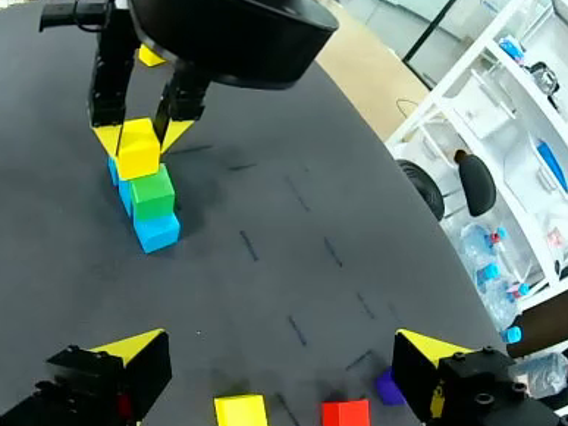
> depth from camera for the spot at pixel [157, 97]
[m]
0.339 m
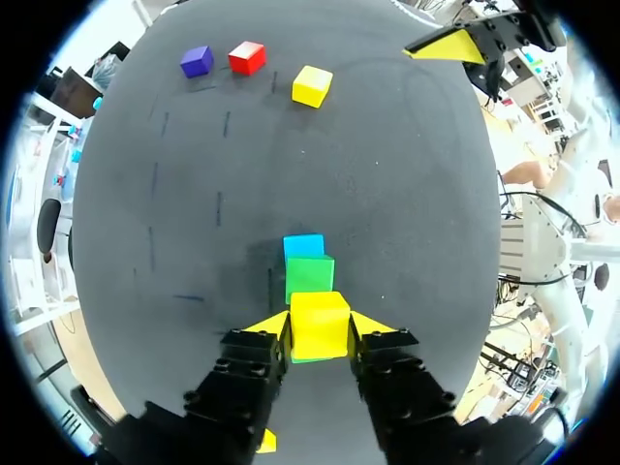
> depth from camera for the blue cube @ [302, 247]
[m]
0.153 m
